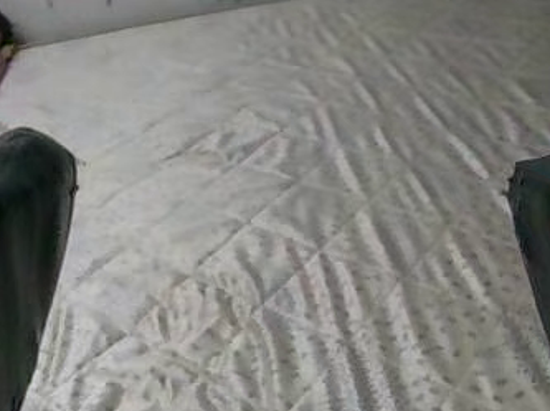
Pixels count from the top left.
From this vantage point, how far off is point (157,144), in millimetres? Just the number.
=> 956
What's the as-the-crow-flies distance from point (157,144) to point (392,75), in millimetres? Just the number.
=> 377
what's the gap in depth from point (526,180) to point (175,400)
Answer in millimetres. Just the number.
=> 493
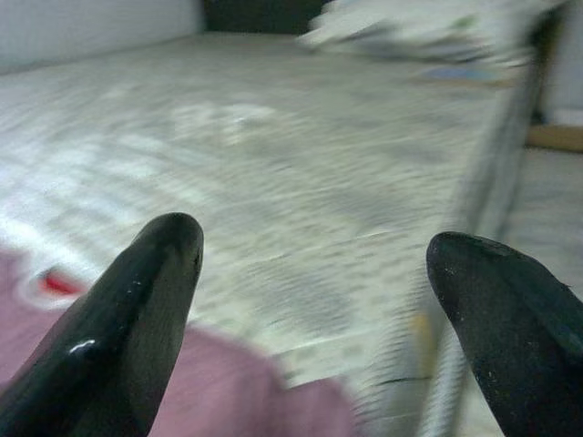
From this vantage point, how far off is point (165,344), in millimetres? Just the number.
=> 76
What's the as-the-crow-flies distance from point (323,233) to point (127,85), in millimetres? Just the number.
=> 834
